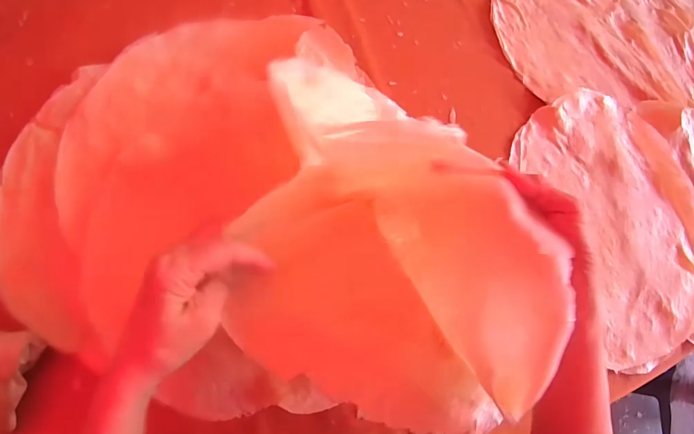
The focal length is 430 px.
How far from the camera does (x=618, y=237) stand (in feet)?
1.531

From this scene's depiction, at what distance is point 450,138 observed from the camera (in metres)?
0.295

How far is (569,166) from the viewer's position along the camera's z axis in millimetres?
496

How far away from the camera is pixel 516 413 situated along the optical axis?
0.801 ft

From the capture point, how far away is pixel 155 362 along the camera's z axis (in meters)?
0.234

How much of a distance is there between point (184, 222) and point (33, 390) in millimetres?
236

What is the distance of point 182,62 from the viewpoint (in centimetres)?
46.4

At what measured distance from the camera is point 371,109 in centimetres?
43.6

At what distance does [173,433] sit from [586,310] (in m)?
0.374

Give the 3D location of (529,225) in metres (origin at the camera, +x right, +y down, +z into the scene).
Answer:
(0.115, 0.001, 0.251)

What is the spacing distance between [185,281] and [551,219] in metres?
0.240

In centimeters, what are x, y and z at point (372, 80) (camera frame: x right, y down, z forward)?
(3.4, -16.4, 49.0)

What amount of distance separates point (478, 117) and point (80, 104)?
0.475m

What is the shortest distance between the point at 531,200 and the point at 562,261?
0.047 m

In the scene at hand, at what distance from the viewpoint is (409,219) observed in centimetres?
29.7

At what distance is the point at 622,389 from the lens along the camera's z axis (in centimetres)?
42.0

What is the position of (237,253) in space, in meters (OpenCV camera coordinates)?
(-0.068, 0.022, 0.258)
